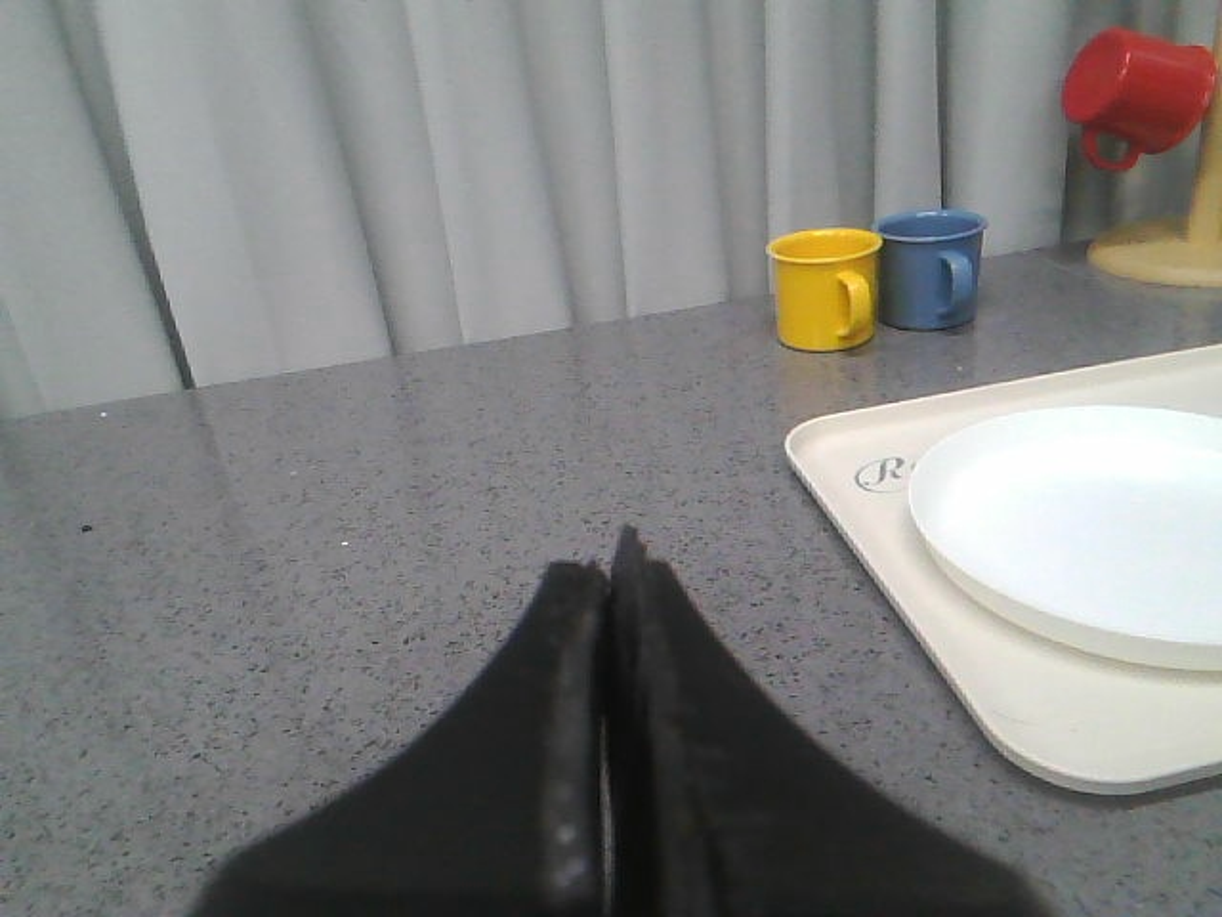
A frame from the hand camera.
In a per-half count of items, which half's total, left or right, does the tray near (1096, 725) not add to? left
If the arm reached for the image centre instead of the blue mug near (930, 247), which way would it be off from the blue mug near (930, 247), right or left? left
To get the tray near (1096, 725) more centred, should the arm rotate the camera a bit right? yes
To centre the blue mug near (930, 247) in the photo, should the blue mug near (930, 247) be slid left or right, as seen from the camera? left
